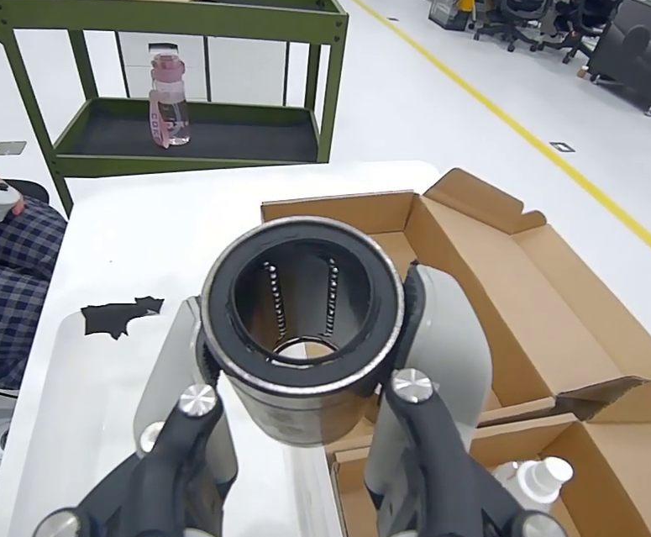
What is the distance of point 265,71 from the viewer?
5.826ft

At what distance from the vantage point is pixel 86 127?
1.057 meters

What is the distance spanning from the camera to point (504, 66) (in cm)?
309.9

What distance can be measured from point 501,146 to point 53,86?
7.827ft

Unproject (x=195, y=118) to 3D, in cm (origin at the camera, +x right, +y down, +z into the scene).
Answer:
(-37.8, -42.4, 115.6)

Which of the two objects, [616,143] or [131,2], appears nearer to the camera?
[131,2]

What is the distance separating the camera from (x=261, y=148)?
107.4 centimetres

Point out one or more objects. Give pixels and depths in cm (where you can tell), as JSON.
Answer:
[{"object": "green cart", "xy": [165, 72], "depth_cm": 96.6}, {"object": "black-rimmed bore", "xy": [303, 316]}]

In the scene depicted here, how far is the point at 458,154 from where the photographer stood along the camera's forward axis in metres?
2.009

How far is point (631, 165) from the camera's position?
7.062ft

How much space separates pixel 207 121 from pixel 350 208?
0.808m

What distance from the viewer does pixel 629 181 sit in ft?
6.629

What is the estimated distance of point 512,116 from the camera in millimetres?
2436

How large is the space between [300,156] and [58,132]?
4.558 feet

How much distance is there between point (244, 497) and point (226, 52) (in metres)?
1.820

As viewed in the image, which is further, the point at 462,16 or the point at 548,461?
the point at 462,16

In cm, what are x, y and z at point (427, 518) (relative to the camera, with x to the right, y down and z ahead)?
(1.6, 4.1, 6.2)

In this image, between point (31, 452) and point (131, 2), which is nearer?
point (31, 452)
